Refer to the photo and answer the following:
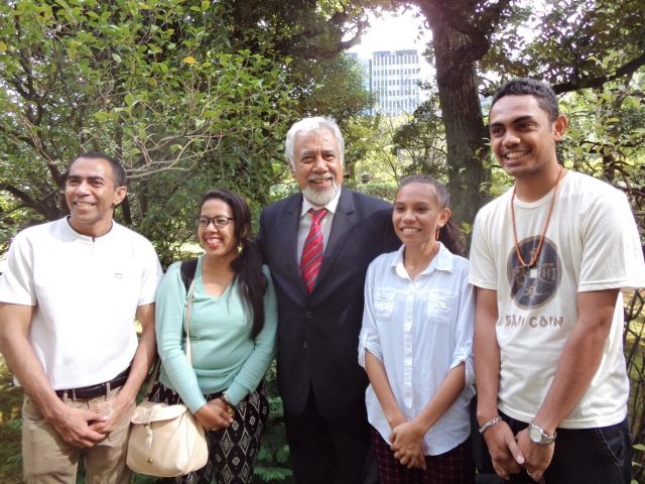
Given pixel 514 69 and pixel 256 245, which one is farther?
pixel 514 69

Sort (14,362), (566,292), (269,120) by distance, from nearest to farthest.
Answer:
(566,292)
(14,362)
(269,120)

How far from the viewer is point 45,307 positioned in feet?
7.16

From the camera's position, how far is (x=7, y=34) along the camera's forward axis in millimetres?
2801

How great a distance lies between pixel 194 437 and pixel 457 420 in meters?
1.15

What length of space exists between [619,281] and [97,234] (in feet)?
6.99

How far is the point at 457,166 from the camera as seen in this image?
19.8 ft

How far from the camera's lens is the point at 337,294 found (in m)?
2.41

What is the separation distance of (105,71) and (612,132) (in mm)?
3466

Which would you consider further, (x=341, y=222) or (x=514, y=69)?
(x=514, y=69)

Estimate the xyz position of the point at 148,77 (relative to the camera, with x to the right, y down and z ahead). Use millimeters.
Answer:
(-1170, -1108, 3404)

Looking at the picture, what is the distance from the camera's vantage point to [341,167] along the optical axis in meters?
2.64

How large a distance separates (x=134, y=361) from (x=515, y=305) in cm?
174

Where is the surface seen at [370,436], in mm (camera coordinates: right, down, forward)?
(237, 962, 2510)

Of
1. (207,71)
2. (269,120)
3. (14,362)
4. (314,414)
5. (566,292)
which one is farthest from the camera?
(269,120)

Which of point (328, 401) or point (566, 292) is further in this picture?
point (328, 401)

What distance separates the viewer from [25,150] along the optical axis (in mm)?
3404

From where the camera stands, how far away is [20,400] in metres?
4.51

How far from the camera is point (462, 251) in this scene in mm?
2465

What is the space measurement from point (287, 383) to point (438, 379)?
0.78 metres

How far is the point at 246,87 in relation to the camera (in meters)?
3.61

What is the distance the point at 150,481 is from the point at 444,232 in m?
2.35

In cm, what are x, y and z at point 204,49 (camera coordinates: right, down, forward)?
(-104, -168, 443)
